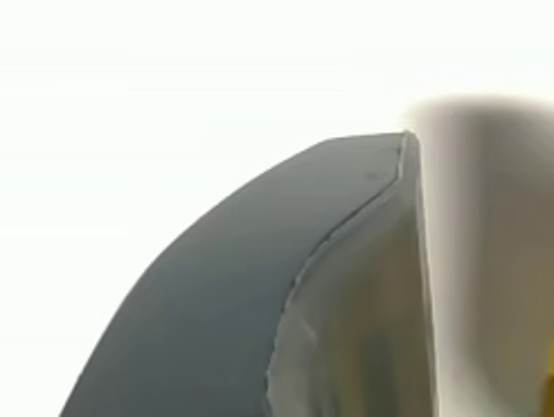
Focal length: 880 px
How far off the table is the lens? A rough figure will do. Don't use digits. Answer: Fifteen centimetres
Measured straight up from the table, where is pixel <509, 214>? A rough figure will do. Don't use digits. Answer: Zero centimetres
